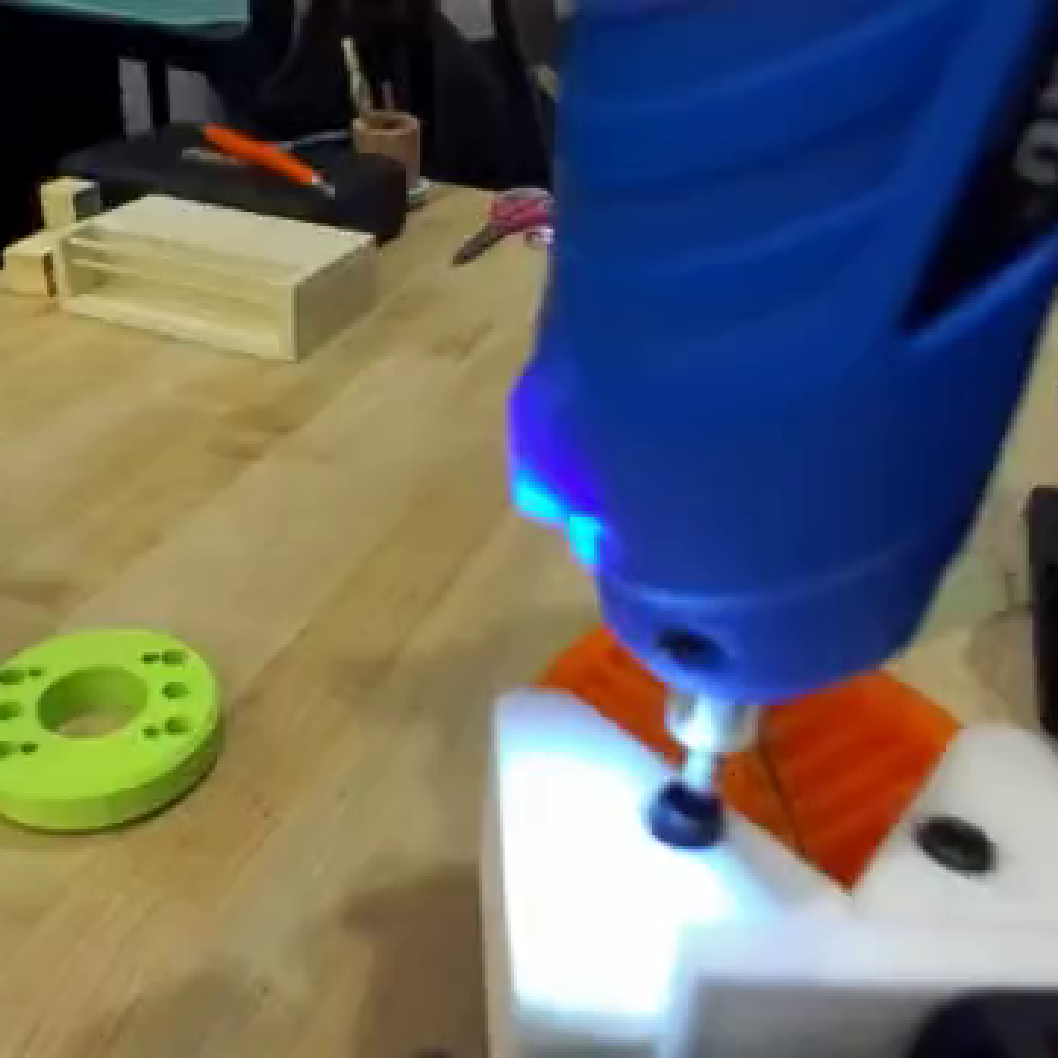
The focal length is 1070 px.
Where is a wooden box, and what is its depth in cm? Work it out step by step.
Location: (239, 280)
Endpoints: (61, 248), (367, 305)
Apparent size = √((367 - 61)² + (305 - 248)²) = 311 px
Actual size ≈ 20.7 cm
Depth = focal length · actual size / apparent size = 1070 · 20.7 / 311 = 71.2 cm
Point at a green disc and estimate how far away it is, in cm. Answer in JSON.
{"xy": [89, 730], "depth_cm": 38.7}
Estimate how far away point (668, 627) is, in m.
0.14
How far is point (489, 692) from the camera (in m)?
0.42
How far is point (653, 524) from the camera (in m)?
0.12
